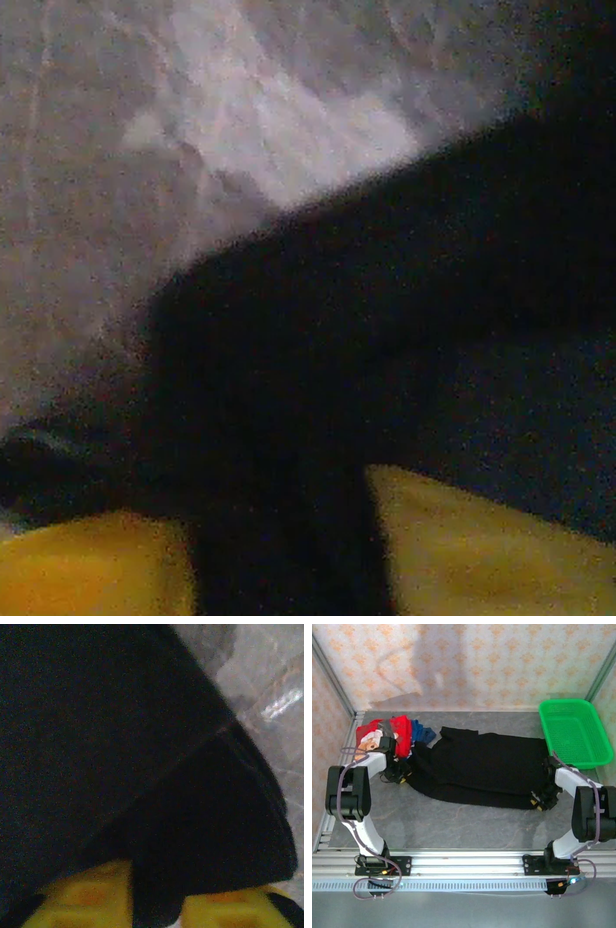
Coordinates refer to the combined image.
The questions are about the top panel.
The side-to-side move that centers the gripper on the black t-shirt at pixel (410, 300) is 1.7 centimeters to the right.
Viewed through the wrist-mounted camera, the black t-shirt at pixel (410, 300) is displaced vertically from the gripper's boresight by 2.9 centimeters up.
